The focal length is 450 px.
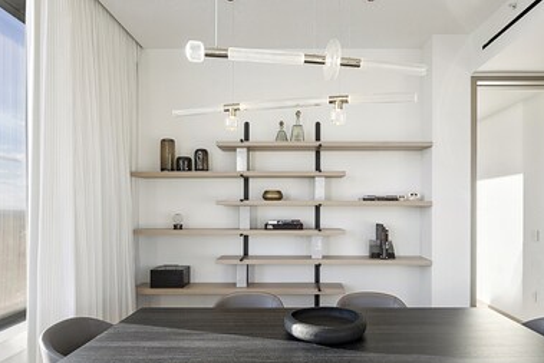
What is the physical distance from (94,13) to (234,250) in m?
2.31

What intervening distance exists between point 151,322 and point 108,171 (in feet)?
5.29

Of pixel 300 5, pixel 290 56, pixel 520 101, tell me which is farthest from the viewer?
pixel 520 101

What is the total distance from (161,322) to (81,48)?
6.67 feet

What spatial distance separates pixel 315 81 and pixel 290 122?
47cm

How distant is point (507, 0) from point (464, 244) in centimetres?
199

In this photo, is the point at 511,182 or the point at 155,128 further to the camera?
the point at 511,182

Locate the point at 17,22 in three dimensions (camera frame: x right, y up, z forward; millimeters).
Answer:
(-1648, 1035, 3128)

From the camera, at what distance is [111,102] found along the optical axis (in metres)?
3.80

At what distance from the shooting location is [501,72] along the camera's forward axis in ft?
12.8

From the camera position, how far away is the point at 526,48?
3.26 metres

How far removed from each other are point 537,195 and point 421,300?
1774 mm

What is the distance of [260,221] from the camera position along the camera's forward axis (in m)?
4.35

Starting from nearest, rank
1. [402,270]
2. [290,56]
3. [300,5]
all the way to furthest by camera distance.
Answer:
[290,56]
[300,5]
[402,270]

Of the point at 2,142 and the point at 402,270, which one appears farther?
the point at 402,270

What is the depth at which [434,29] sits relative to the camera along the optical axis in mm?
3856

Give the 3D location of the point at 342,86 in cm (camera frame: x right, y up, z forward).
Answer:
(69, 91, 435)

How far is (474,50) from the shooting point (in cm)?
384

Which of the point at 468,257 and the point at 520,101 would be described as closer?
the point at 468,257

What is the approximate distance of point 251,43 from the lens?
427 cm

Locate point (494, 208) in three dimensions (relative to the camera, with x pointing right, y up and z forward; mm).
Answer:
(3017, -371, 5868)

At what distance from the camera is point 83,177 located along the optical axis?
3295 mm

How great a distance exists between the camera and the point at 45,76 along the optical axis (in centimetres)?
294
